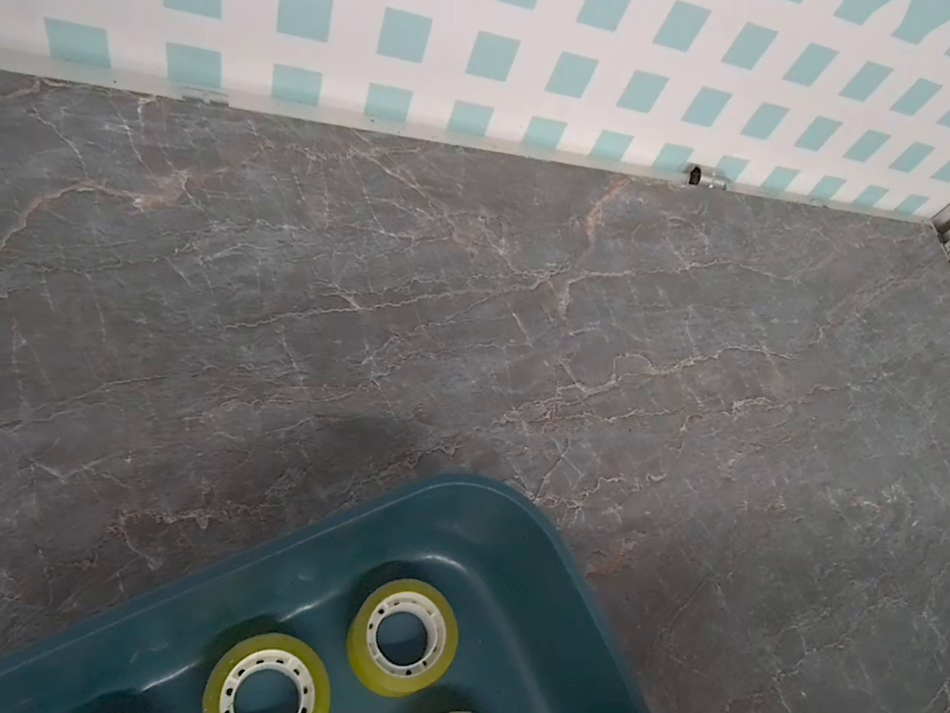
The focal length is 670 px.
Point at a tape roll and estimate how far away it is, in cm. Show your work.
Pixel: (413, 598)
Edge pixels: (352, 666), (451, 610)
Size in the image = √((451 - 352)² + (666 - 610)²) = 114 px
Real size ≈ 4.9 cm
Depth = focal length · real size / size in the image = 670 · 4.9 / 114 = 28.8 cm
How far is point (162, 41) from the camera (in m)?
0.391
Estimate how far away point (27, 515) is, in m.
0.278
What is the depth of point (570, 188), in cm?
47.9
